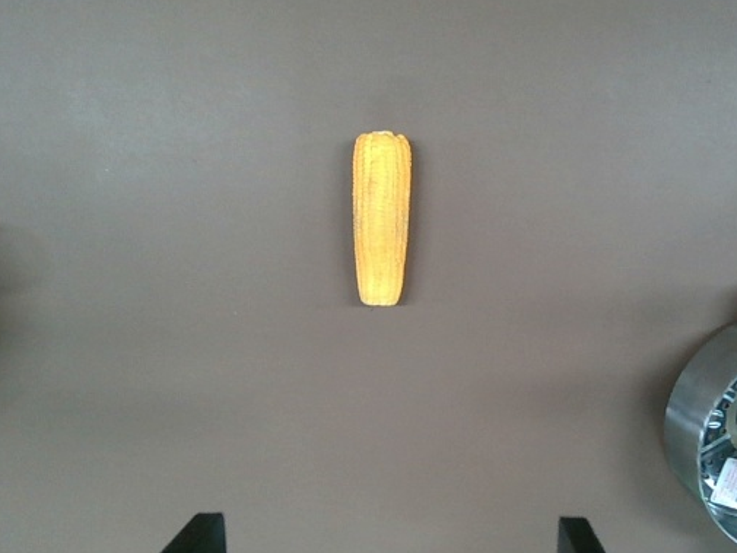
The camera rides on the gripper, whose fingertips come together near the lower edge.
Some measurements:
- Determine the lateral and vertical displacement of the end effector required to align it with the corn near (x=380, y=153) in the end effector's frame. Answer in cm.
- You'd move 3.2 cm left and 16.7 cm up.
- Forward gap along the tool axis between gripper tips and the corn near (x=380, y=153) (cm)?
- Something like 33.9 cm.
